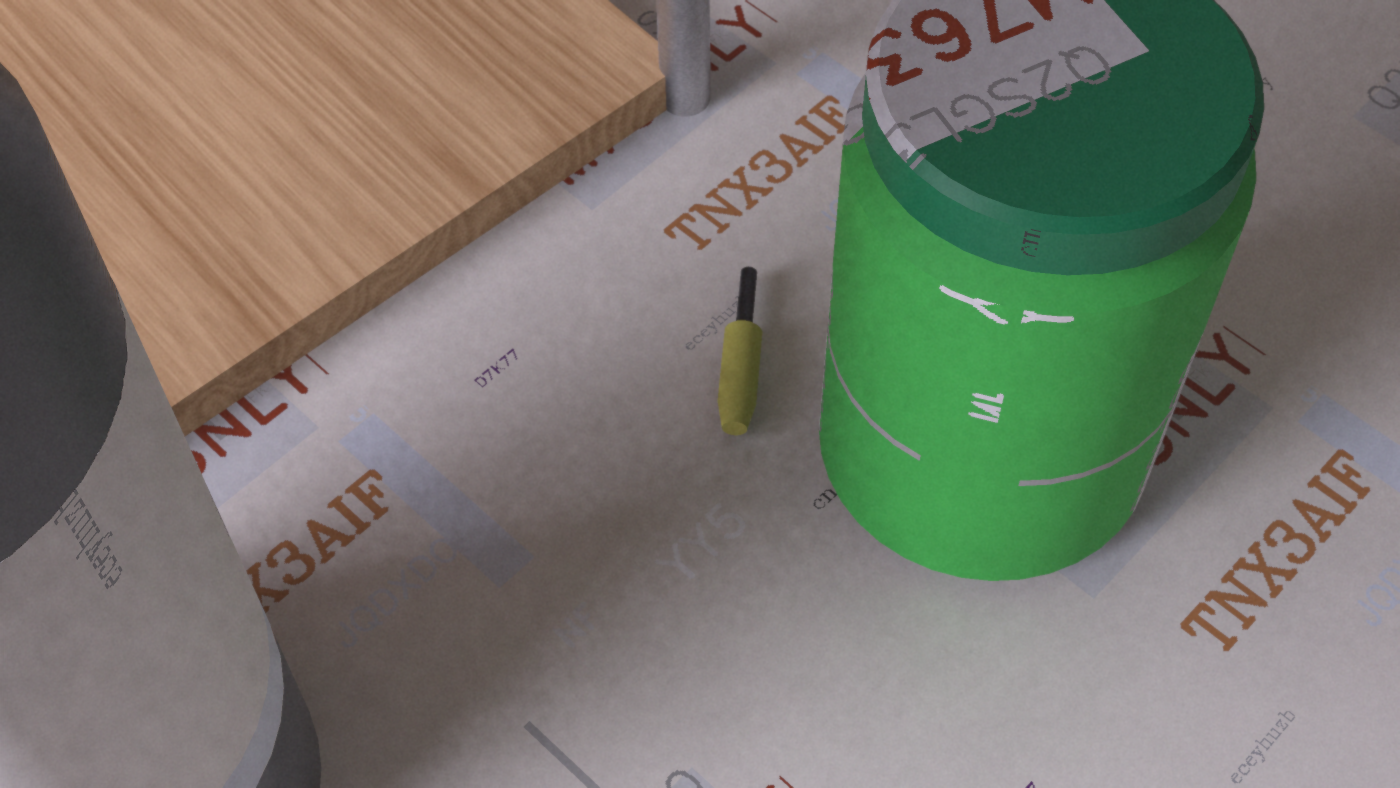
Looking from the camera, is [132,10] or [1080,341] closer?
[1080,341]

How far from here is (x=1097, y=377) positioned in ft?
1.097

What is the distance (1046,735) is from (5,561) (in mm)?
222

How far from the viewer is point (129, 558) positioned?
0.872 ft

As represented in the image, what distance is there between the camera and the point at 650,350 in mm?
439

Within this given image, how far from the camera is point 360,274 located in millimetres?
436

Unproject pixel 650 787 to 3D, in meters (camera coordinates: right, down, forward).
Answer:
(-0.010, 0.080, 0.380)

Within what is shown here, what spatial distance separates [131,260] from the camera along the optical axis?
0.439 m

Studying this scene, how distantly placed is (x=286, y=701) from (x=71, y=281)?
13.8cm

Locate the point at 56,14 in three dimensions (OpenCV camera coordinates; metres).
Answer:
(-0.166, -0.098, 0.482)

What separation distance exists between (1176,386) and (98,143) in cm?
26.5

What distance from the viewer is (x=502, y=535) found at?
412 mm

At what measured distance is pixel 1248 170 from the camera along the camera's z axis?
0.331 metres

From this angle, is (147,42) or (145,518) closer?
(145,518)

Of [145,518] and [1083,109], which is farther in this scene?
[1083,109]

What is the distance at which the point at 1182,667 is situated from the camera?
394mm

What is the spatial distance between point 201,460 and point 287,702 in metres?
0.090
